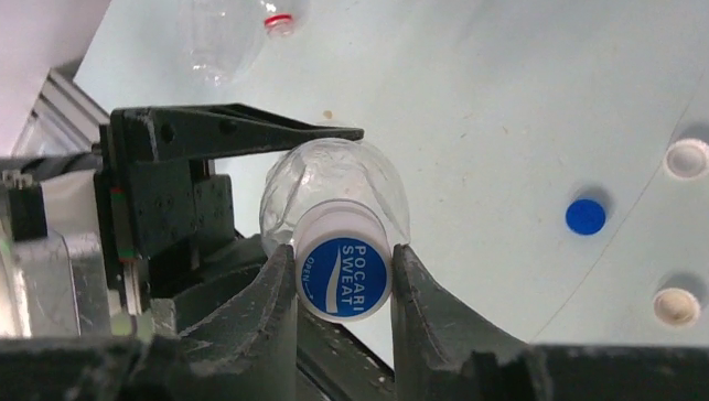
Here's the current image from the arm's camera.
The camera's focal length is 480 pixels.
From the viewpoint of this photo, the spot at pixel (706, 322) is 35.5cm away.
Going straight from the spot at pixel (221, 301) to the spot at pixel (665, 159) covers 34.7cm.
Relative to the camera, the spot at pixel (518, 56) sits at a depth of 42.1cm.
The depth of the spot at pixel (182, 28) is 54.3cm.
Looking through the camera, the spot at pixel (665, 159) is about 36.8cm away.
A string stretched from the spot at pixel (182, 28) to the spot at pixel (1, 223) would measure 46.9cm.
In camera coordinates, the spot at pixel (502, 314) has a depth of 41.5cm.
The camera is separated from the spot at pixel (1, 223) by 13.3cm.
